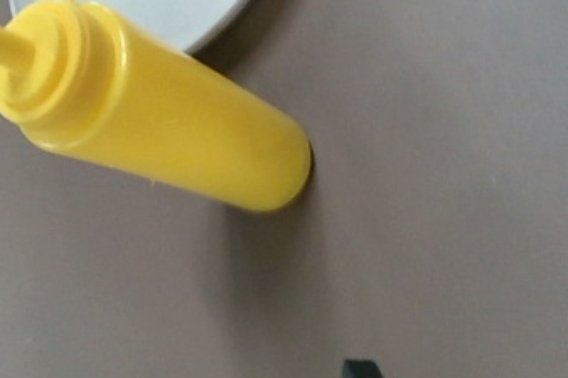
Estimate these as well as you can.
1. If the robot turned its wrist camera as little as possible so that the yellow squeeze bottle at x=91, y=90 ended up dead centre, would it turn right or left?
Left.
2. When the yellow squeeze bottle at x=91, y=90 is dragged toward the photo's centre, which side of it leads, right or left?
Right.
